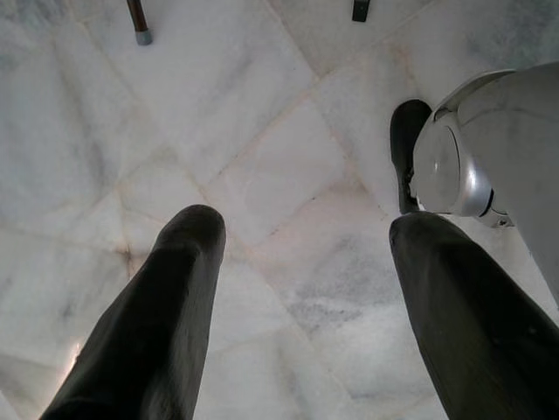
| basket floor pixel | basket floor not visible |
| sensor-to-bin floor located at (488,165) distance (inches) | not in frame |
| the point at (12,334) range from camera (inches) | 32 |
| marble floor in frame | yes |
| the point at (334,73) depth (from camera) (inches) | 23 |
